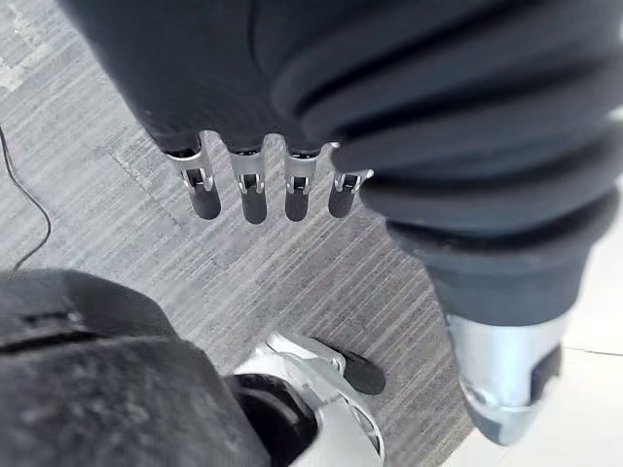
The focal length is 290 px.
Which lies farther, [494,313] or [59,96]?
[59,96]

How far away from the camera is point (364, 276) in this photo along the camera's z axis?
59.7 centimetres

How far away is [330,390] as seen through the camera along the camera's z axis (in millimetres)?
200

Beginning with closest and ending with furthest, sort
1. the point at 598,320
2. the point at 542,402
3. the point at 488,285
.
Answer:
the point at 488,285 < the point at 542,402 < the point at 598,320

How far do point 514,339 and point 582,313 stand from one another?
0.72 m

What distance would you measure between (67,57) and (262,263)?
24.78 inches

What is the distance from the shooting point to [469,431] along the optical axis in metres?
0.56

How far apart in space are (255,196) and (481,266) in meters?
0.14

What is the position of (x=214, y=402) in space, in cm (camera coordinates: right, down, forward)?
(-2.5, 3.9, 7.1)

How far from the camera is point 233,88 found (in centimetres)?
6.8

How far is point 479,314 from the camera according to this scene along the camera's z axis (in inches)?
2.92

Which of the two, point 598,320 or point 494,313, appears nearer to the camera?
point 494,313

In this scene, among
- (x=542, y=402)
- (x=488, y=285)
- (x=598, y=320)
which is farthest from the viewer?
(x=598, y=320)

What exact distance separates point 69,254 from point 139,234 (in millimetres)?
142

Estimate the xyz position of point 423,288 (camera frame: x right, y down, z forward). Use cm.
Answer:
(21.1, 9.3, 59.7)

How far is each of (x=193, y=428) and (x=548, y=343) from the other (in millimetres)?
92

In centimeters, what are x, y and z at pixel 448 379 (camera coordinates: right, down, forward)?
(24.8, 26.5, 56.8)

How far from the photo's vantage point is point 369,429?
22.9 cm

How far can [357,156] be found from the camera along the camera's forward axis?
0.216ft

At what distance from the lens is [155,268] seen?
58.9cm

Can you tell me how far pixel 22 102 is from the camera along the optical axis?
62.7 cm

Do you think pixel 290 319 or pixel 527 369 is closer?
pixel 527 369

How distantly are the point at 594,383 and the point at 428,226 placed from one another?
2.126ft
